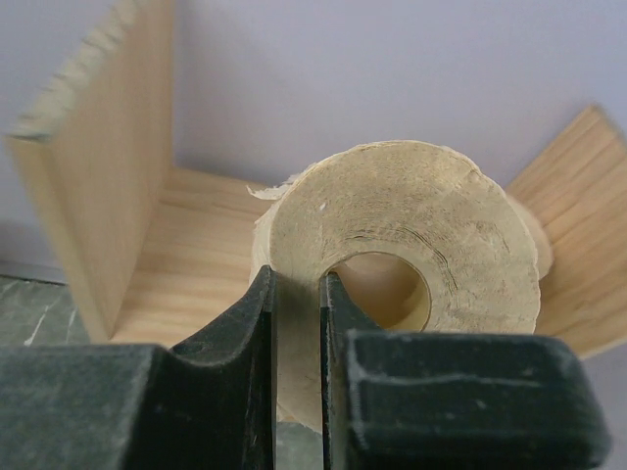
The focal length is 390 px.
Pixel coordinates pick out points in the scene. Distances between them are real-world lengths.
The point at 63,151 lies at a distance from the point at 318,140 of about 275 millimetres.
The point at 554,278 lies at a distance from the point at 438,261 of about 285 millimetres.
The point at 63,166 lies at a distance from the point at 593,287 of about 381 millimetres.
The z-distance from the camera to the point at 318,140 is 410 millimetres.
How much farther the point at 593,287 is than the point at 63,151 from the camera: 153 millimetres.
